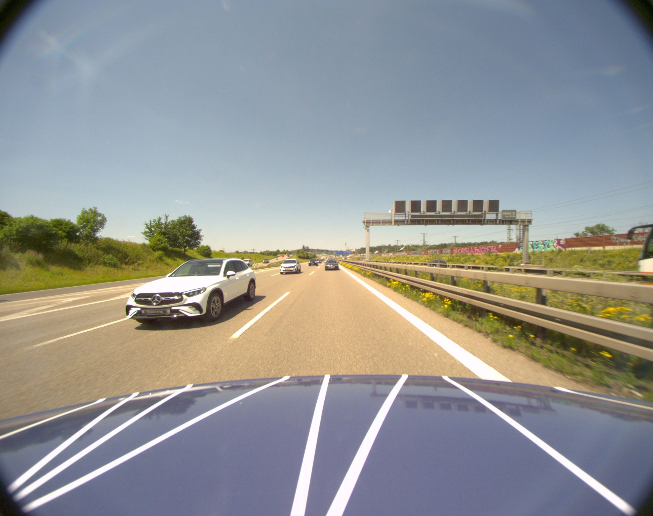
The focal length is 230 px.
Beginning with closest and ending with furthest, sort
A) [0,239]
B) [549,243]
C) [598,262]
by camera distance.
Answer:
[0,239]
[598,262]
[549,243]

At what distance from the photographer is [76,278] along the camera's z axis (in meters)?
21.4

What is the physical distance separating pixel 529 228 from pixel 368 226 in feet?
65.9

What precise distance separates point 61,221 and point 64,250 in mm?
4469

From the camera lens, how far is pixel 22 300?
1183cm

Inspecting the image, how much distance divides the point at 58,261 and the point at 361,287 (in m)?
30.1

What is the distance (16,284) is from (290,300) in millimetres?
22824

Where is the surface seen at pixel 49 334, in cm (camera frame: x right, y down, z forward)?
(-693, 183, 571)

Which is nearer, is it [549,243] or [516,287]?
[516,287]

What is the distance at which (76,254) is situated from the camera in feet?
79.7

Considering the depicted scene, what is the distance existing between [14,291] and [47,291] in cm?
143

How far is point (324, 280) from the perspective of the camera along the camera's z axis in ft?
56.1

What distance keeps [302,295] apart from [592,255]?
134ft

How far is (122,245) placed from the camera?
33.1 meters

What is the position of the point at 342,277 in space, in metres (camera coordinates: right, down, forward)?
(1.25, 1.42, 19.04)

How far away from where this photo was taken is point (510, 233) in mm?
59521

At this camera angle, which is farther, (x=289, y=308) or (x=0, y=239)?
(x=0, y=239)

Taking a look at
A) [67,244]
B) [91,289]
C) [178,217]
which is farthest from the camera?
[178,217]

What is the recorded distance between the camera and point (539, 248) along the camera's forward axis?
40492mm

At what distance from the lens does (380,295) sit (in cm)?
975

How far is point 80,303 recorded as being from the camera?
33.5ft

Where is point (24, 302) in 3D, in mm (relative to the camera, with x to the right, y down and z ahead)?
(-14612, 2022, 11053)

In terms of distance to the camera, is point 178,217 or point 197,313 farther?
point 178,217
